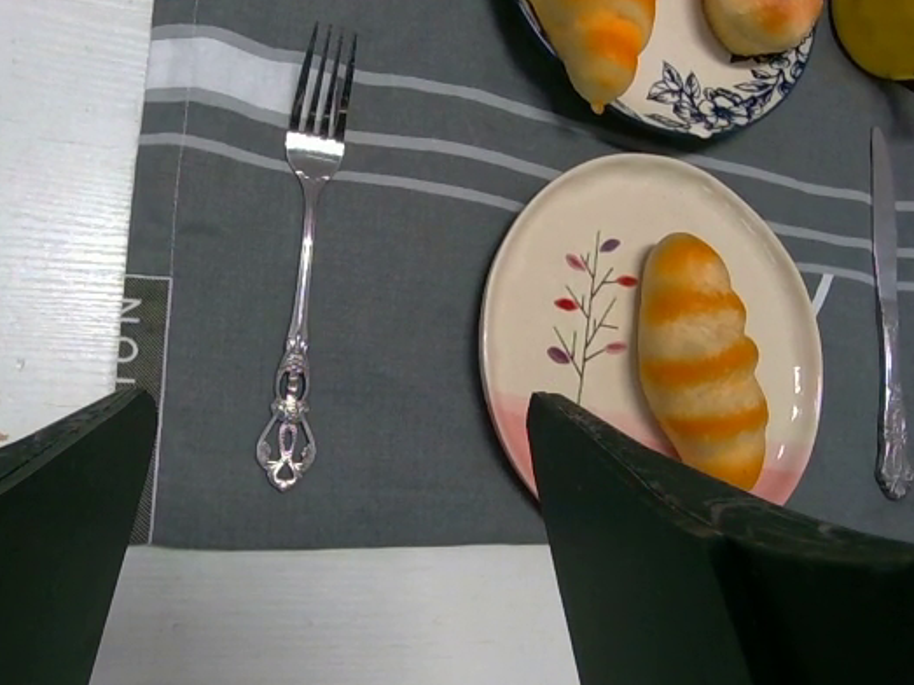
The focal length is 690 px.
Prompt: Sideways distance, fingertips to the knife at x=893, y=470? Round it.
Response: My estimate is 32 centimeters right.

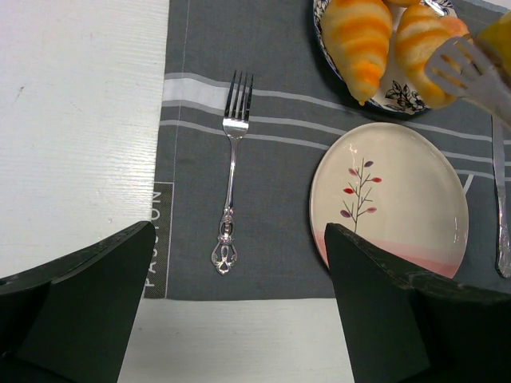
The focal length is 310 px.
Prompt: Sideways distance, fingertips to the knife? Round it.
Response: My estimate is 33 centimeters right.

